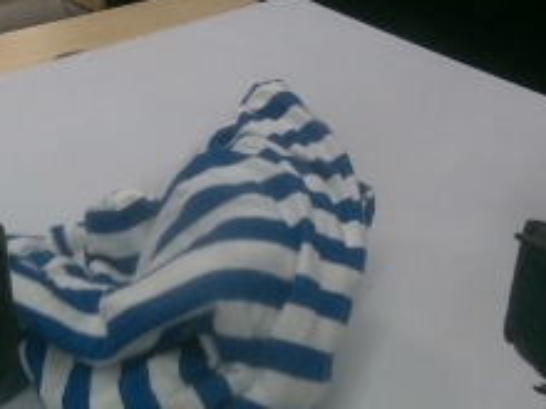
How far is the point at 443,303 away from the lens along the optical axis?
255 mm

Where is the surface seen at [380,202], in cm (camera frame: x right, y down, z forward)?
(5.8, -0.1, 30.6)

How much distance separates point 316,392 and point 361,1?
0.905 meters

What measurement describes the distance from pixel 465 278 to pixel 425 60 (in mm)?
259

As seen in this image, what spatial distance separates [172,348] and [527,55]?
2.422 ft

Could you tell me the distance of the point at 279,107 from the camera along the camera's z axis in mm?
216

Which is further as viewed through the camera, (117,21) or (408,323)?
(117,21)

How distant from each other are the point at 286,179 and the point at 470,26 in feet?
2.388

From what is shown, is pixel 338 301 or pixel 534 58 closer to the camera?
pixel 338 301

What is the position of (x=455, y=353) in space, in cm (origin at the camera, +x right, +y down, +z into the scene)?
(7.5, 6.2, 23.3)

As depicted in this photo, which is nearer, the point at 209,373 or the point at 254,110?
the point at 209,373

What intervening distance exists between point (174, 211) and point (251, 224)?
2.9 centimetres

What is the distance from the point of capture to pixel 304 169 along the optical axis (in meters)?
0.192

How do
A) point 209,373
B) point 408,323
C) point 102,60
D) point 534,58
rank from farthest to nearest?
point 534,58 > point 102,60 > point 408,323 > point 209,373

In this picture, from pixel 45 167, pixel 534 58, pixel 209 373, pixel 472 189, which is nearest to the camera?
pixel 209 373

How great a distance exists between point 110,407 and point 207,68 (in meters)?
0.299

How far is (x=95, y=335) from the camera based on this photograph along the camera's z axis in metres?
0.145

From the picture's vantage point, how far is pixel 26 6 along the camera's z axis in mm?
1432

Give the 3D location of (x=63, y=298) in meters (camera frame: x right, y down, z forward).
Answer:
(-0.064, 0.029, 0.156)

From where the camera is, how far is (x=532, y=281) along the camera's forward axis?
0.088m

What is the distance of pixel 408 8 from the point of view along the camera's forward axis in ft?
2.891

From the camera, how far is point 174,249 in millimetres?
160

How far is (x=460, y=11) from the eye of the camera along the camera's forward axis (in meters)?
0.811
